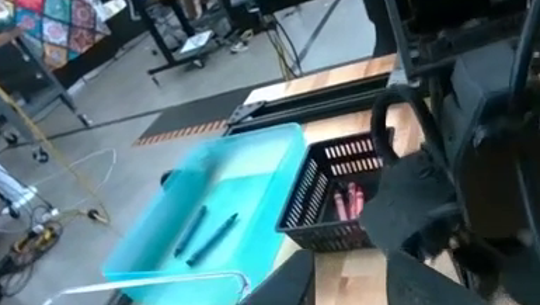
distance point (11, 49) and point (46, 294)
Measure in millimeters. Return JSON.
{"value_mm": 2839}
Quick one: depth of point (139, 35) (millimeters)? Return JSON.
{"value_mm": 6299}
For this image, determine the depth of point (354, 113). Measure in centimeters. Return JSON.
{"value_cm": 69.9}
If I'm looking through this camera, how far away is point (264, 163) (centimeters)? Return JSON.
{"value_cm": 66.7}
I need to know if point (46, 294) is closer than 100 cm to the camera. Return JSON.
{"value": false}
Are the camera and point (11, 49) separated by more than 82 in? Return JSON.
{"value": true}
